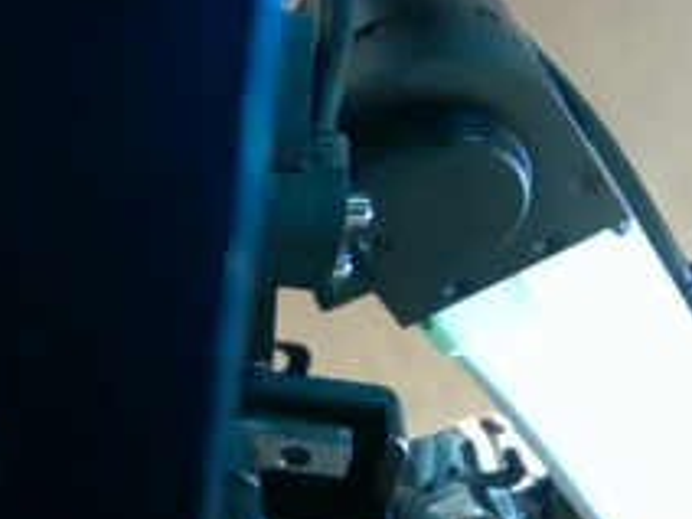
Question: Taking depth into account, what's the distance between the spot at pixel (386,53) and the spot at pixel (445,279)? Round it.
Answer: I'd say 6 cm.

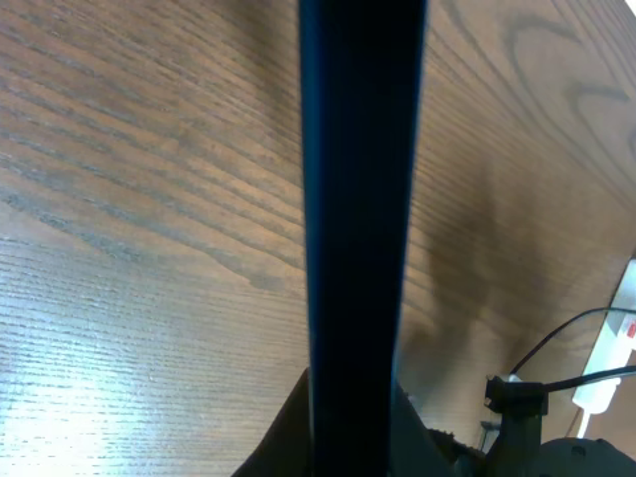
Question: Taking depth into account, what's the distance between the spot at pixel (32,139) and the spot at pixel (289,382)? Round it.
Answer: I'd say 21 cm.

